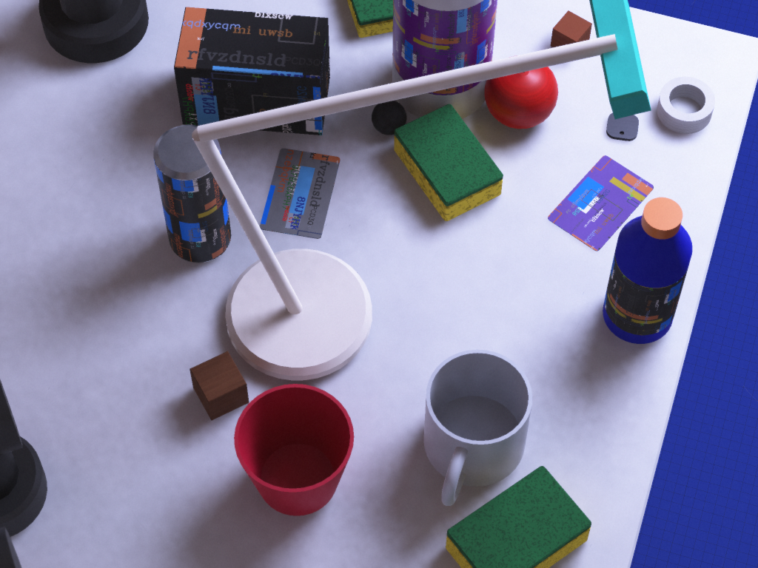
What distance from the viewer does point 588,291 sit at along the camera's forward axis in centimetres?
152.7

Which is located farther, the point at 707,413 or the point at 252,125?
the point at 707,413

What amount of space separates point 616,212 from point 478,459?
292 mm

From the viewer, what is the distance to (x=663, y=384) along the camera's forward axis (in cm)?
148.2

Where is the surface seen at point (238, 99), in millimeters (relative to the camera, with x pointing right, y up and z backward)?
(-121, 160, -1572)

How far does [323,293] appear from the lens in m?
1.505

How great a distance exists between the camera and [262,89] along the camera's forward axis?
1557 mm

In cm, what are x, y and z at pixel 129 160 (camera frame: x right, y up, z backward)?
(-21.9, 10.8, -159.4)

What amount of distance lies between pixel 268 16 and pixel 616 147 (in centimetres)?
32.6

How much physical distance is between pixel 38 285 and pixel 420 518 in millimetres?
382

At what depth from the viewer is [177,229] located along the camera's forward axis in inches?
58.96

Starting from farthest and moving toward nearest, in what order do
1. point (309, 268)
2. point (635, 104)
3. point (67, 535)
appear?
point (309, 268)
point (67, 535)
point (635, 104)

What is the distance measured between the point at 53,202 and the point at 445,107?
0.350 meters

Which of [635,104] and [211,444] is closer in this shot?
[635,104]

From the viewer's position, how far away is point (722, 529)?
2144 millimetres

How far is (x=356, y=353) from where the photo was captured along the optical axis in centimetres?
148.7

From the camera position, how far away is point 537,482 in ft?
4.599

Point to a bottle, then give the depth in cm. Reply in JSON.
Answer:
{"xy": [648, 274], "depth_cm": 140.9}

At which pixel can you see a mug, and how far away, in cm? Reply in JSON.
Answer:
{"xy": [476, 413], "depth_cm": 146.5}
